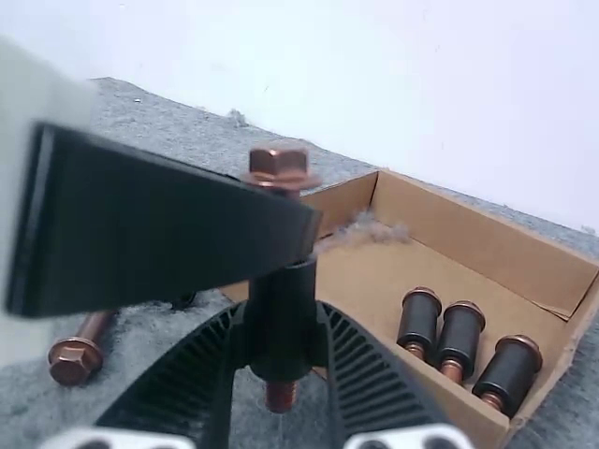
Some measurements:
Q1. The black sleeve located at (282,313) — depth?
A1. It's 4.6 inches away.

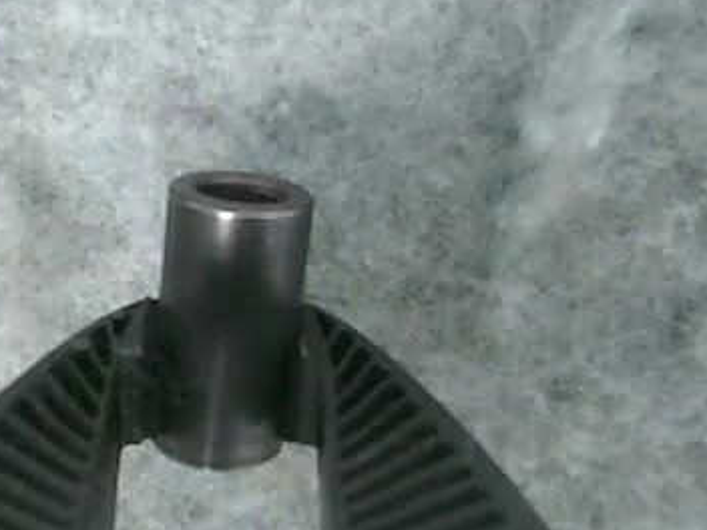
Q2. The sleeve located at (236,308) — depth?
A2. It's 4.4 inches away.

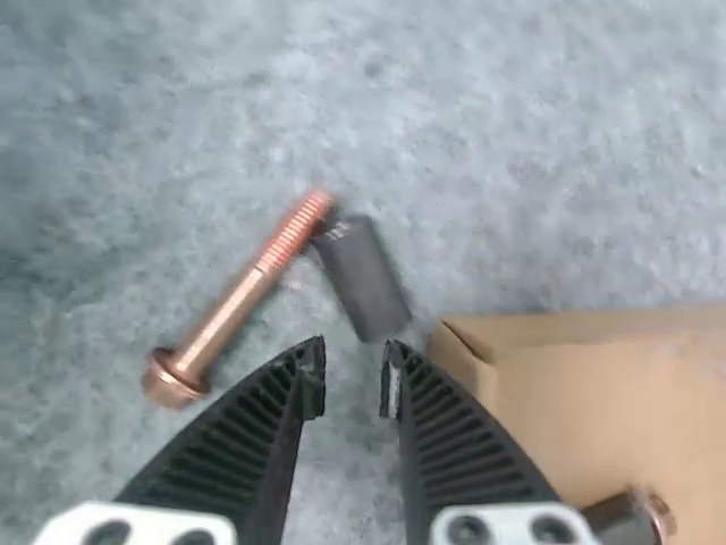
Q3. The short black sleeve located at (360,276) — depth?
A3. It's 6.2 inches away.

